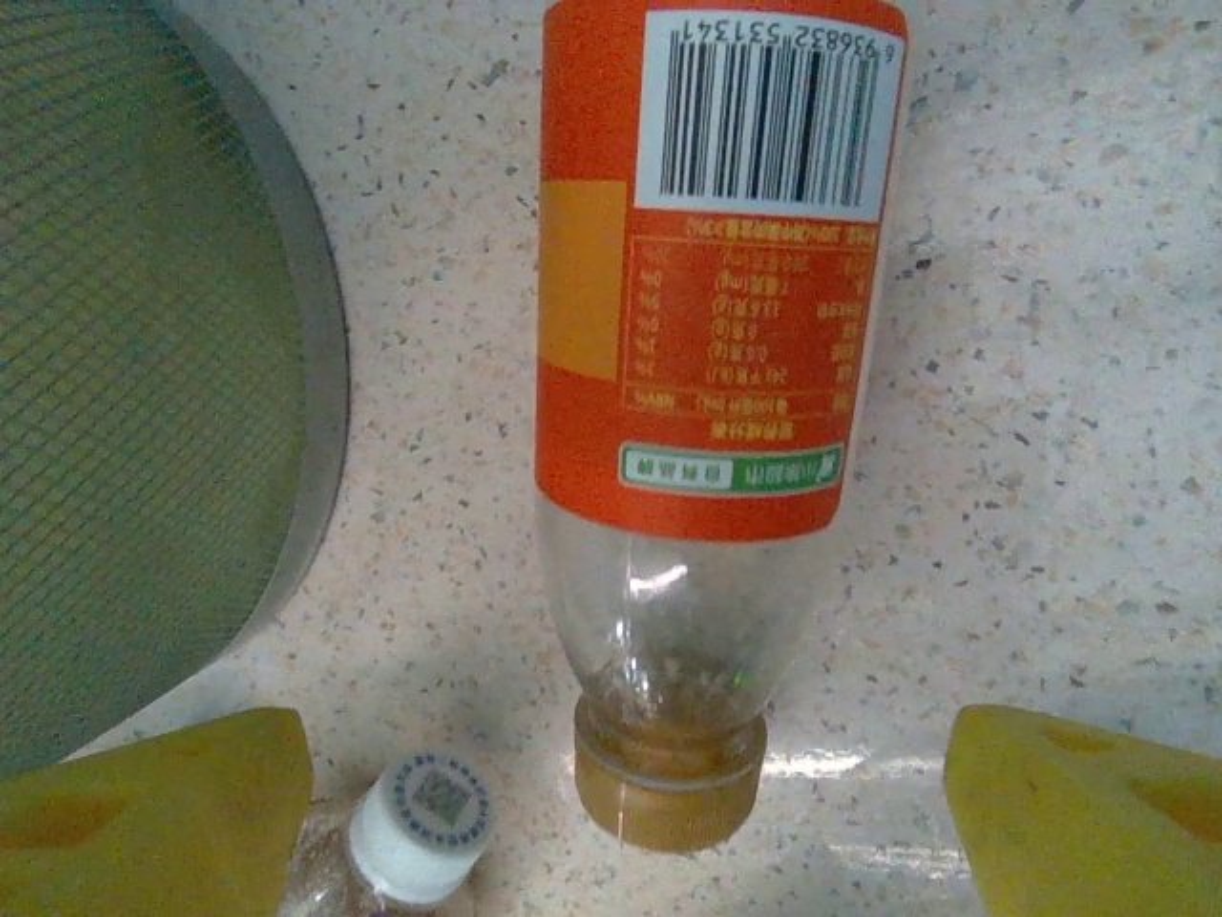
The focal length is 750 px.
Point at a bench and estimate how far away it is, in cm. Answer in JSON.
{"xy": [1070, 287], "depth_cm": 13.9}
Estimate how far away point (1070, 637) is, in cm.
15.1
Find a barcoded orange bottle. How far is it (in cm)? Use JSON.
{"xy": [697, 363], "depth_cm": 10.6}
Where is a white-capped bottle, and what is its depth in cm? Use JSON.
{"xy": [430, 822], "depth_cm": 16.6}
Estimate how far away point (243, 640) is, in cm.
21.7
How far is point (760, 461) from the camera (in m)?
0.111
